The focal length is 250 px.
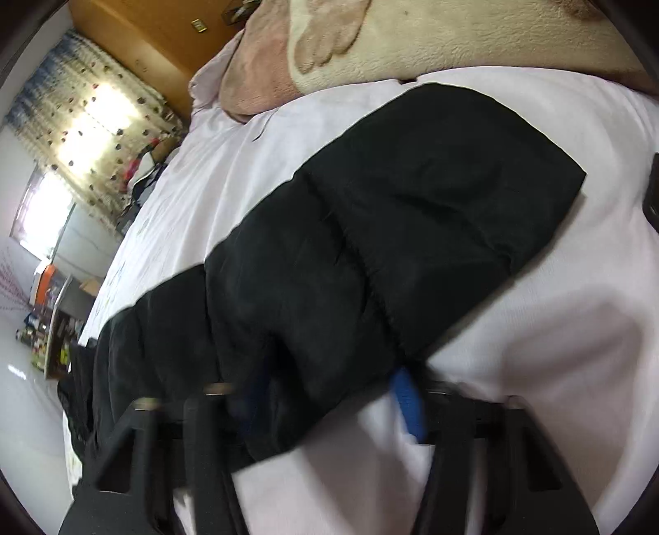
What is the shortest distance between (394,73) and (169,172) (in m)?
0.768

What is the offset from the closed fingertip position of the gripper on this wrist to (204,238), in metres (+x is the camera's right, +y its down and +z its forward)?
(-0.105, -0.068, 0.065)

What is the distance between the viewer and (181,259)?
203 millimetres

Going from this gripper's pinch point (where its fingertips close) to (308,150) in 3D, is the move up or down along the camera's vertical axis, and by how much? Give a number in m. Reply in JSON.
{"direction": "up", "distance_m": 0.125}

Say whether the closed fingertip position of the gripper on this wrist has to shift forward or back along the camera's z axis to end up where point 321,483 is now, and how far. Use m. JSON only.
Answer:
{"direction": "back", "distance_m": 0.062}

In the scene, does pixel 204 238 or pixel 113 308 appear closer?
pixel 204 238

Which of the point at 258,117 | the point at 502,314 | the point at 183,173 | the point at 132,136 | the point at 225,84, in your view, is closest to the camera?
the point at 502,314

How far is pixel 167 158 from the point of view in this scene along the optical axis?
3.801 feet

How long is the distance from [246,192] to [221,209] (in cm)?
3.0

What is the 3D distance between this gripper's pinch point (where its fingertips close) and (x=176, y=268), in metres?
0.162

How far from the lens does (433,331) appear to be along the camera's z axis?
0.270 ft

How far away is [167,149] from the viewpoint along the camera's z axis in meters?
1.152

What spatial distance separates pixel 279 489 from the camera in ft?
0.238

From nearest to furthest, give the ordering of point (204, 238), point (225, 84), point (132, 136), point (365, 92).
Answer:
point (365, 92) → point (204, 238) → point (225, 84) → point (132, 136)

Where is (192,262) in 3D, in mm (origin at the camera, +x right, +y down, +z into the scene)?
(-113, -12, 189)

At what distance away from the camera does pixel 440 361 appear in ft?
0.224

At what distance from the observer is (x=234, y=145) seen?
0.908ft

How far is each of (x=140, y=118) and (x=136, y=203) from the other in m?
0.604

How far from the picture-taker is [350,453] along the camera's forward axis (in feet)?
0.224

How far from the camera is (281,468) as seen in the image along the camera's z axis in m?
0.077

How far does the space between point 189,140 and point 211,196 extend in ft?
2.619

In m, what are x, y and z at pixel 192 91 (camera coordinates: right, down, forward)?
(-0.467, -0.636, 0.602)

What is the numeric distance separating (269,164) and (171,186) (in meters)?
0.404

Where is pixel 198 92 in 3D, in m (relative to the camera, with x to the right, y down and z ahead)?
(-0.454, -0.646, 0.625)

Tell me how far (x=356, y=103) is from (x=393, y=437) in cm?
19.9

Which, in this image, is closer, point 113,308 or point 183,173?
point 113,308
